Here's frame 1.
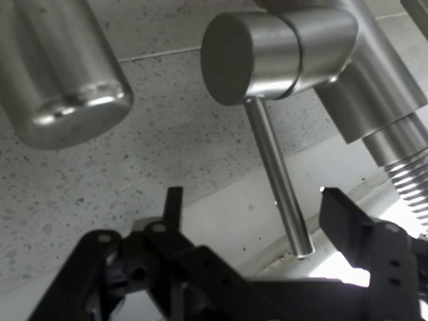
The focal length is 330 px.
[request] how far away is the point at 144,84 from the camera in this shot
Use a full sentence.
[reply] Relative to the camera, the point at 144,84 sits at a depth of 21 cm.
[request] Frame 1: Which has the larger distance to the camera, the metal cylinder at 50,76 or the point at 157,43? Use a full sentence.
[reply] Between the point at 157,43 and the metal cylinder at 50,76, the one that lies farther from the camera is the point at 157,43.
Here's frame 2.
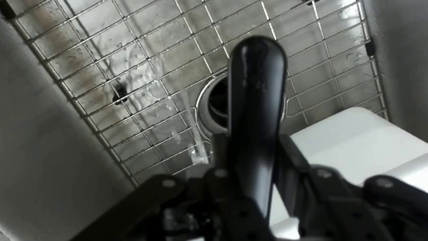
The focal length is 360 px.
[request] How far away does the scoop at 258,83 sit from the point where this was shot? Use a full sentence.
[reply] The scoop at 258,83 has a depth from the camera of 15 cm.
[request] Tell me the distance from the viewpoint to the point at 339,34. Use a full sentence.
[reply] The point at 339,34 appears at a camera distance of 44 cm.
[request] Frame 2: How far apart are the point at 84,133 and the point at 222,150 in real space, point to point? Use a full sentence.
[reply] The distance of the point at 84,133 from the point at 222,150 is about 33 cm.
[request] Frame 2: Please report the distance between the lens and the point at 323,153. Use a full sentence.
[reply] From where the picture was taken, the point at 323,153 is about 41 cm away.
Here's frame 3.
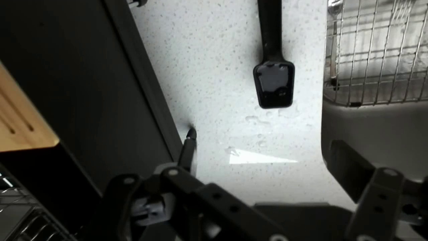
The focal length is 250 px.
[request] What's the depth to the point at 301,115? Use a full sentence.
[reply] By my estimate, the point at 301,115 is 32 cm from the camera.
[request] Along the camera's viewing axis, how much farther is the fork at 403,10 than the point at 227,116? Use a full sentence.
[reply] The fork at 403,10 is farther from the camera than the point at 227,116 by 8 cm.
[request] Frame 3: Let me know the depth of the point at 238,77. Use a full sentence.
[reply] Relative to the camera, the point at 238,77 sits at a depth of 30 cm.
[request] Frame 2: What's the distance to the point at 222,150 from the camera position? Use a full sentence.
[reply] By my estimate, the point at 222,150 is 15 cm from the camera.
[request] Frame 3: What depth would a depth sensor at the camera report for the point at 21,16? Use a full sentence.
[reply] The point at 21,16 has a depth from the camera of 12 cm.
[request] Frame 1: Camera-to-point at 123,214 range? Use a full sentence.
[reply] The point at 123,214 has a depth from the camera of 17 cm.
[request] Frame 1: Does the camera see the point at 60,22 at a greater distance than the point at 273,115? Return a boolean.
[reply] false
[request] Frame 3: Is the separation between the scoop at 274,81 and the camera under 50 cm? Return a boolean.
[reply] true
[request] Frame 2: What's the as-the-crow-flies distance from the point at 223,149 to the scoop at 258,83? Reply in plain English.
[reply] Straight-line distance, the point at 223,149 to the scoop at 258,83: 3 cm.
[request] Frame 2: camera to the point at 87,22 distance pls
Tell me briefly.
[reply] The scene depth at the point at 87,22 is 38 cm.
